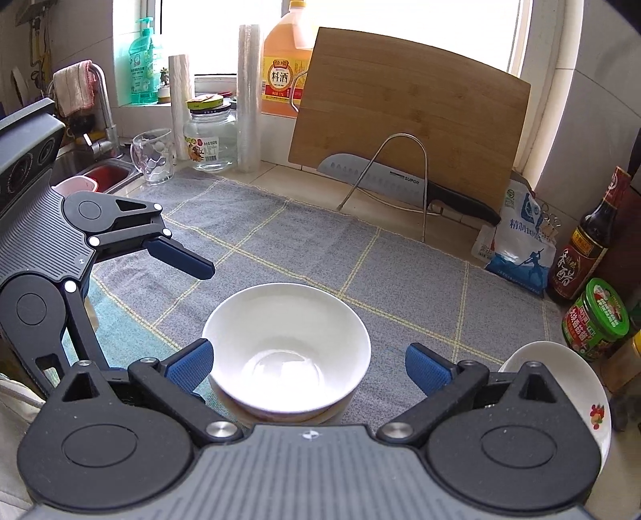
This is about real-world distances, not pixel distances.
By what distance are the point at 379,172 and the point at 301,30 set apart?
0.32 metres

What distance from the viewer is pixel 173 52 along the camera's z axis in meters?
0.60

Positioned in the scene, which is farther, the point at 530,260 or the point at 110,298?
the point at 530,260

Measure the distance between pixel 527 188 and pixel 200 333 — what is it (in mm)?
491

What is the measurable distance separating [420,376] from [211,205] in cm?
42.9

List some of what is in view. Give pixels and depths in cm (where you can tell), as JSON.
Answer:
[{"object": "wire stand", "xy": [425, 177]}, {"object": "bamboo cutting board", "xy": [409, 120], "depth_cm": 38.7}]

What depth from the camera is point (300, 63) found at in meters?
0.44

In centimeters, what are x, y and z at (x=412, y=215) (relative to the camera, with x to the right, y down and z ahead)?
(17.2, -10.3, 48.7)

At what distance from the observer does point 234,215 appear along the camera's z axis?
1.415ft

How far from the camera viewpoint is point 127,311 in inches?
11.65

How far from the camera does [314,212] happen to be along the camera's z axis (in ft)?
1.51

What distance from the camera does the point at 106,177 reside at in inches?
22.19

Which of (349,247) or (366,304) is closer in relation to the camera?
(366,304)

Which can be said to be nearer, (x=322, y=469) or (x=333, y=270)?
(x=322, y=469)

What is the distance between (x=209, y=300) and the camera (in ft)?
1.05

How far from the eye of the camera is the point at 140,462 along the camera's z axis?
0.04 meters

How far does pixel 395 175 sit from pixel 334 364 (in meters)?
0.32

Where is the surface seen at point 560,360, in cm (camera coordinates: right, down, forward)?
(28.4, 9.7, 24.3)
